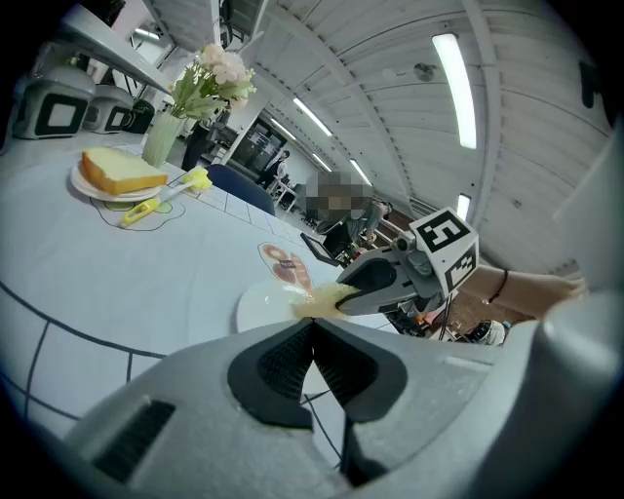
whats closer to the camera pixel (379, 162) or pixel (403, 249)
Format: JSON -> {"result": "pixel (403, 249)"}
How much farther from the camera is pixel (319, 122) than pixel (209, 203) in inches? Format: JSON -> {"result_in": 97.9}
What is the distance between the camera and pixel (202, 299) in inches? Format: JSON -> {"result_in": 4.8}
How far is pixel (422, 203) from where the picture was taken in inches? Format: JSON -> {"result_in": 127.6}
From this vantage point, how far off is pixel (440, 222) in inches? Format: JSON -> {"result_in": 6.0}
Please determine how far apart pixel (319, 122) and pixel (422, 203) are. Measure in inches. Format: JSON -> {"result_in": 127.8}
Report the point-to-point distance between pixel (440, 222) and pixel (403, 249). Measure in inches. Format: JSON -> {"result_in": 2.4}
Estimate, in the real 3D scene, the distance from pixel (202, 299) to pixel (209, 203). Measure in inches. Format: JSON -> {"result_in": 10.0}
